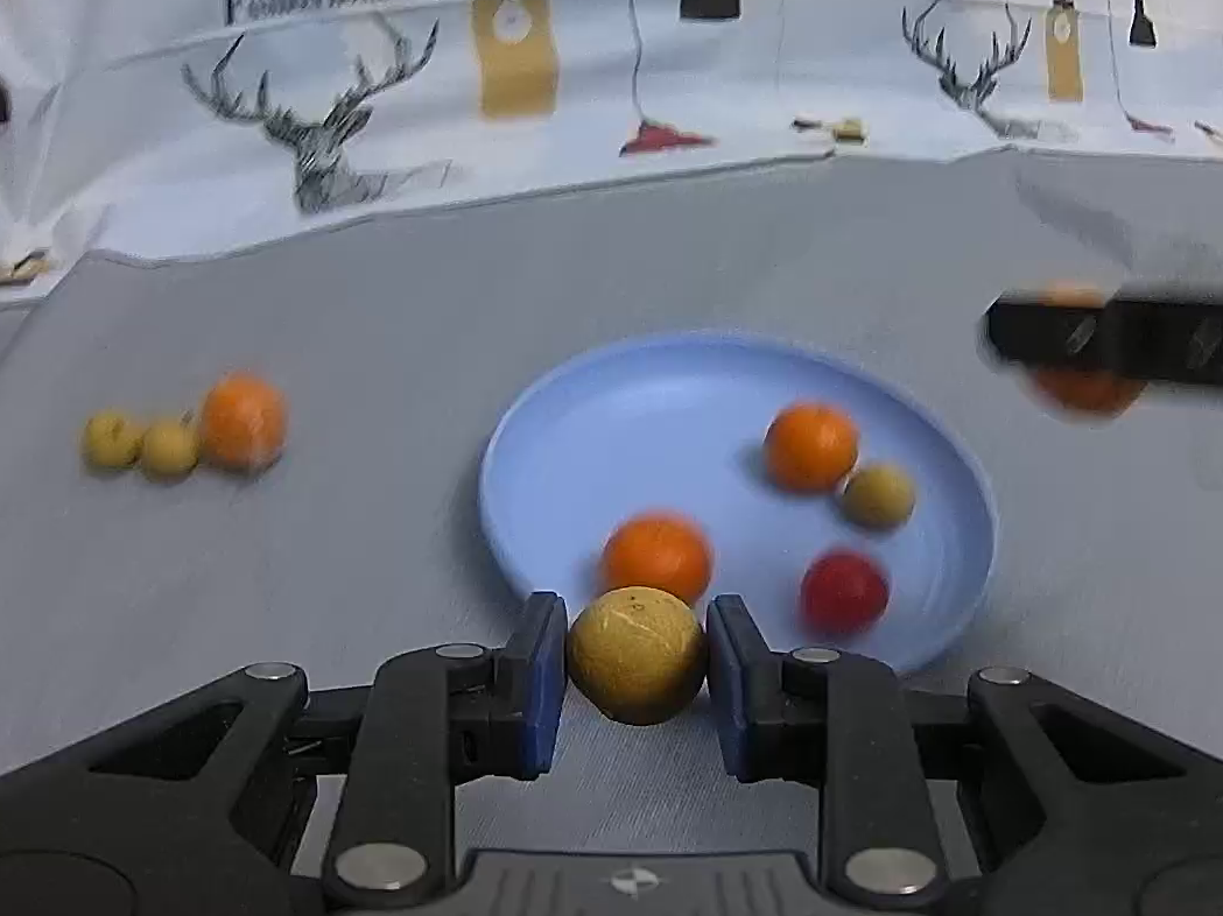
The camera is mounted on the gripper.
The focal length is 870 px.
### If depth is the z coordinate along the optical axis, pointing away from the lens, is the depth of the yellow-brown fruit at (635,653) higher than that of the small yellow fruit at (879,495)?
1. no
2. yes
1.

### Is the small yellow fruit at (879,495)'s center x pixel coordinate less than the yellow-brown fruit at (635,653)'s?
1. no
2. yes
1.

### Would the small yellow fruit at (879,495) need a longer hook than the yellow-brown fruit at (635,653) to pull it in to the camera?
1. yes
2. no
1.

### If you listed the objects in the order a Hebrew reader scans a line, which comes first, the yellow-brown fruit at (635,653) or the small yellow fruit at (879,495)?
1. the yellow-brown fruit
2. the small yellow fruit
2.

